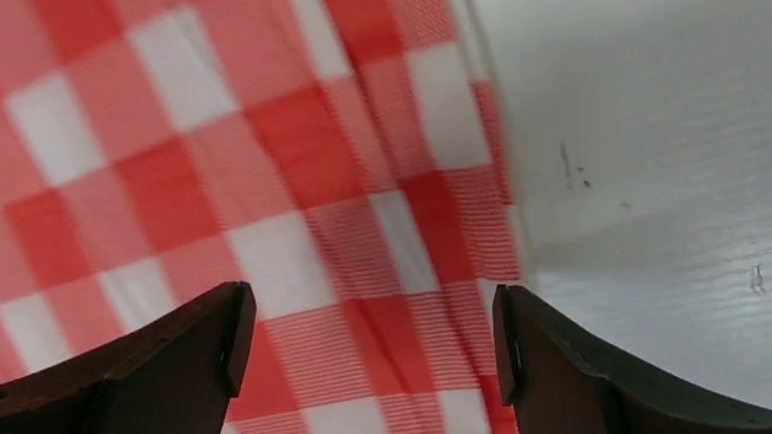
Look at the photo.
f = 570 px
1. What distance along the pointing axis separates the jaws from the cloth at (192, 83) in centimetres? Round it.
roughly 5 cm
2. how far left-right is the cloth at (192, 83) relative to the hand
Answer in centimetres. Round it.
5 cm left
